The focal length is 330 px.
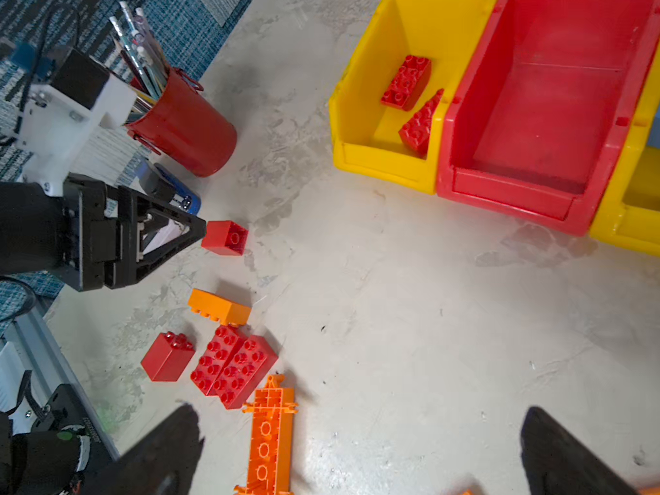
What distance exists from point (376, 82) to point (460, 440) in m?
0.34

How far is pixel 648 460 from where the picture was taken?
19.8cm

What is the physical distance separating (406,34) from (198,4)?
0.46 metres

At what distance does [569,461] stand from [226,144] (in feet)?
1.65

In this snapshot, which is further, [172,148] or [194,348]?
[172,148]

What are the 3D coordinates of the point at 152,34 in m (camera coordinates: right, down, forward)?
(-0.191, -0.216, 0.376)

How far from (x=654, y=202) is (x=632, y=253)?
0.135 ft

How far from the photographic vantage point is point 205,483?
346 mm

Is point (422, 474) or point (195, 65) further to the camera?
point (195, 65)

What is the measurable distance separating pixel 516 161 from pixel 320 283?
0.746ft

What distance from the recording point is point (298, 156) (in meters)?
0.44

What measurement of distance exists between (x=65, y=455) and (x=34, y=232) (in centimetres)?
30.9

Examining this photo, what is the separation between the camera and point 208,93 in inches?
23.08

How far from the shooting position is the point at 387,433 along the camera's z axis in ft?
0.92

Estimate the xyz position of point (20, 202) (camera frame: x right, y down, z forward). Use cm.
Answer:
(-19.4, -2.6, 22.7)

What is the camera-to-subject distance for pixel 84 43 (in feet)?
1.78

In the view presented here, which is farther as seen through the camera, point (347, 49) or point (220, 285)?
point (347, 49)

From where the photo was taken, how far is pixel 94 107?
243mm

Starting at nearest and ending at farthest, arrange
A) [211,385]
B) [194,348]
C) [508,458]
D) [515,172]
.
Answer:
[508,458]
[515,172]
[211,385]
[194,348]

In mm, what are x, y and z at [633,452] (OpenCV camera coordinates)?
(205, 129, 203)

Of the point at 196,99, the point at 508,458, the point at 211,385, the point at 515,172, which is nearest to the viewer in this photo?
the point at 508,458

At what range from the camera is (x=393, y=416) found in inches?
11.10

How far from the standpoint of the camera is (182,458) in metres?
0.09
